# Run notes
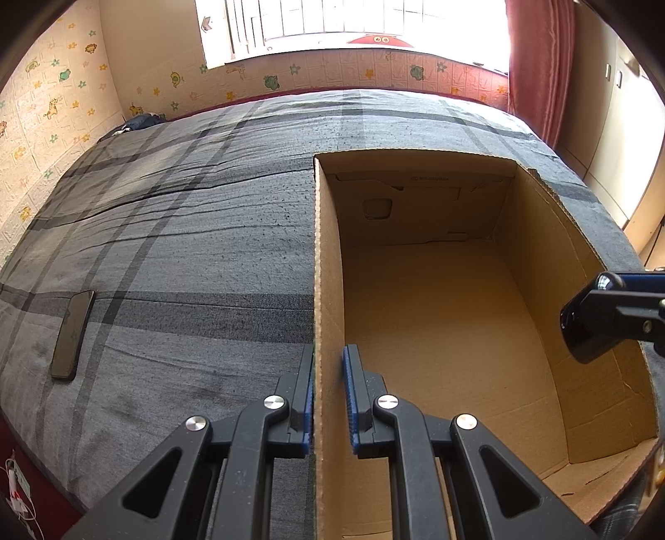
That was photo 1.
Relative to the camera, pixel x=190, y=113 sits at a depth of 98.4 centimeters.
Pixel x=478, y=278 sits 24.2 centimeters from the camera.
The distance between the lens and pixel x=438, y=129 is 49.8 centimeters.
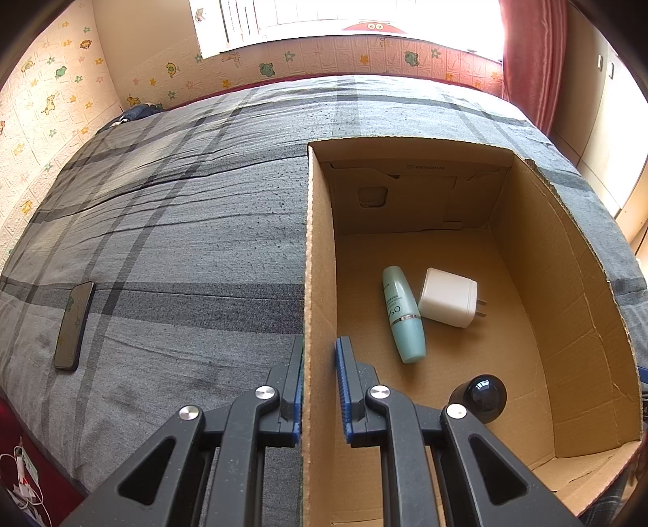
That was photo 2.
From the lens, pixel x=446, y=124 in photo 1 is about 51.8 centimeters away.
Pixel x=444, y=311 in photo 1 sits 22.5 centimeters from the camera.
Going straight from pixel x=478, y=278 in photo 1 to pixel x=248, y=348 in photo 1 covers 24.3 centimeters.
